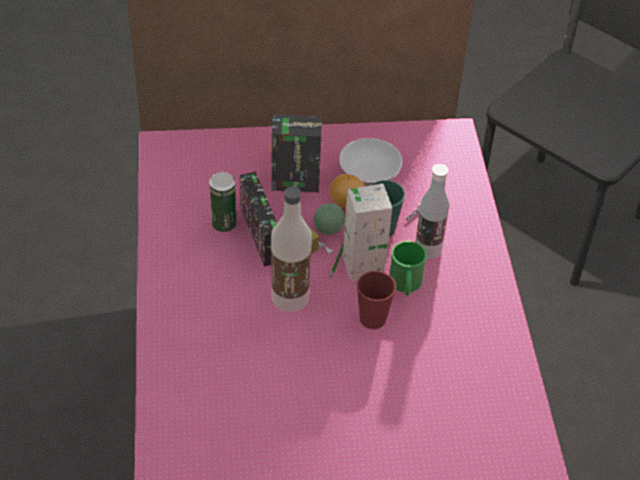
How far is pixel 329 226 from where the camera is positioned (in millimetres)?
2438

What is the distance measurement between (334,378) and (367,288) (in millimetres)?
195

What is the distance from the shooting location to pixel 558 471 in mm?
2113

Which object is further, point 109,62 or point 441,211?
point 109,62

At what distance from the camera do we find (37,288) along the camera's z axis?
3479 millimetres

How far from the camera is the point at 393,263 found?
2344mm

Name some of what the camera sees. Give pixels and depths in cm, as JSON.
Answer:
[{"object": "box", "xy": [257, 214], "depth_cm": 238.3}]

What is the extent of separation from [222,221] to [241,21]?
52.6 centimetres

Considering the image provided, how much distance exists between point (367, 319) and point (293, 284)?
16.1cm

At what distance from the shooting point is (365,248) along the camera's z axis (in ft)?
7.647

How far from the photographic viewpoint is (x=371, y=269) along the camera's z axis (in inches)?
93.86

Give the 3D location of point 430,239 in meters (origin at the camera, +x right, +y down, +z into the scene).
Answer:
(0.226, -0.001, 2.402)

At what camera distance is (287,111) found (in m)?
2.912

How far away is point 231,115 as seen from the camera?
9.528 ft

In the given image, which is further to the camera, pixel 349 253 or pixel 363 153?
pixel 363 153

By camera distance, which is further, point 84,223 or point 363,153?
point 84,223

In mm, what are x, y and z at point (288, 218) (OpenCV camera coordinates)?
(-58, -40, 2173)

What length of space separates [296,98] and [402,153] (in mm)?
366
